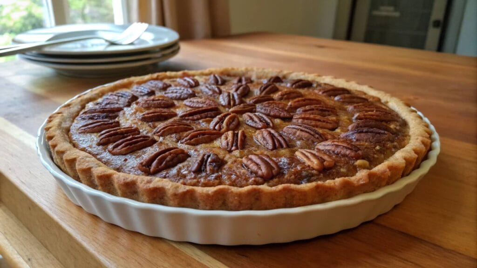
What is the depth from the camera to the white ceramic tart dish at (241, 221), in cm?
26.2
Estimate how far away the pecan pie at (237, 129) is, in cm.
32.0
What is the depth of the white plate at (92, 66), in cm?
52.0
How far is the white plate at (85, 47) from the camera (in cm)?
54.9
